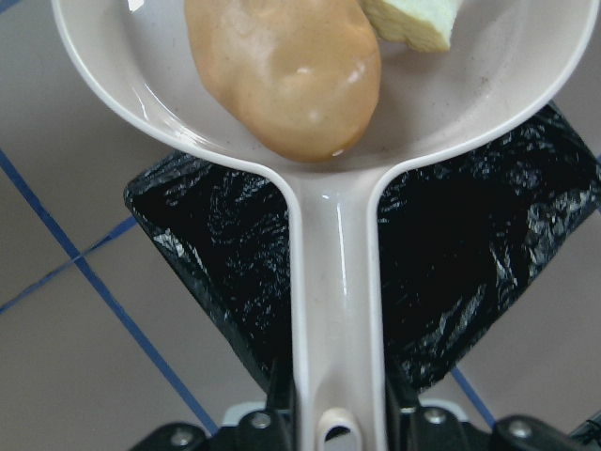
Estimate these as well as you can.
d_depth(point (76, 323), point (361, 224)) (cm)	29
range to point (488, 134) (cm)	16
camera range to point (132, 240) (cm)	43
